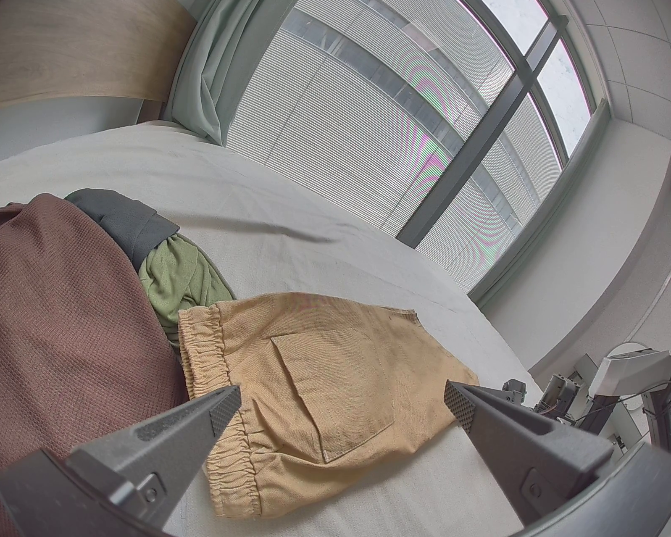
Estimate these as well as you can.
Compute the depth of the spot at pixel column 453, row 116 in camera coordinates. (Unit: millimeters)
Close to 1078mm.
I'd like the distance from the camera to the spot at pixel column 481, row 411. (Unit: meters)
Estimated at 0.058m.
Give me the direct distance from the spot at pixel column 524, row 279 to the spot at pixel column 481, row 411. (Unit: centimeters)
~215.6cm
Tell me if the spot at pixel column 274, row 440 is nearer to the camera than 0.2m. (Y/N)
Y
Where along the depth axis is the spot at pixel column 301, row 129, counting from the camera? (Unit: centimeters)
Roughly 96.4cm from the viewpoint.
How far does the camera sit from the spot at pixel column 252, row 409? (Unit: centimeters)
About 12.9cm from the camera.
